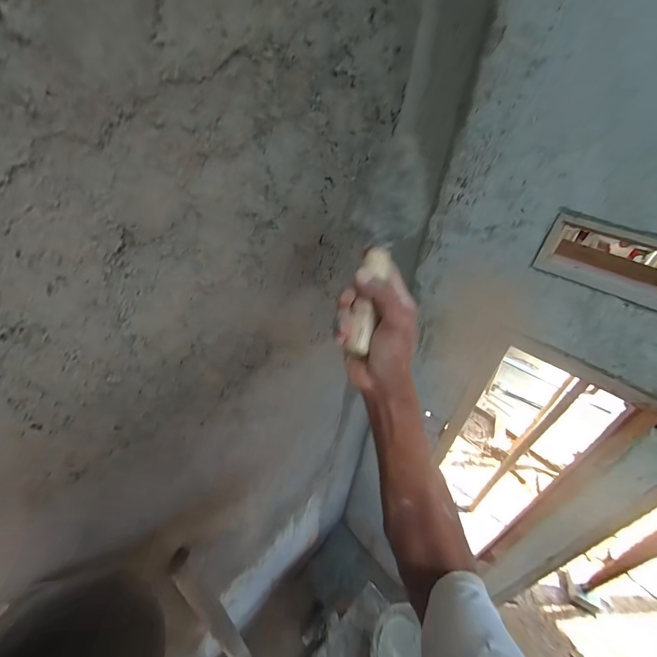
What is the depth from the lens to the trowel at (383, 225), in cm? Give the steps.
Edges: (425, 161), (346, 346)
True size across the view ≈ 22.8 cm
Apparent size = √((425 − 346)² + (346 − 161)²) = 201 px
Focal length ≈ 310 px
Distance from the camera = focal length × true size / apparent size = 310 × 22.8 / 201 = 35.2 cm
